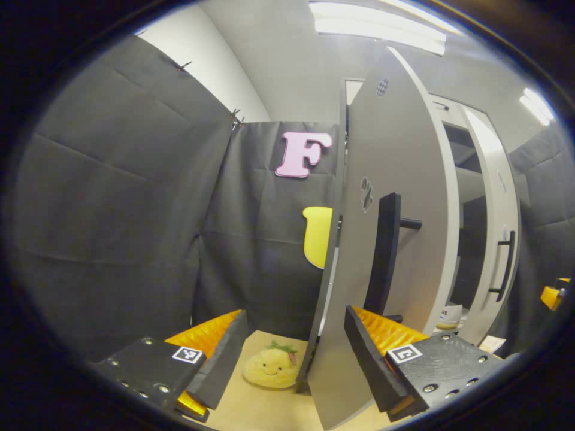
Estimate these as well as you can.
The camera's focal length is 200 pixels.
distance camera to pixel <181, 143> - 29.1 in
pixel <229, 237> distance to camera - 38.1 in
pixel <187, 128> camera depth - 29.5 in
range pixel <181, 143> to pixel <168, 171> - 6.7 in
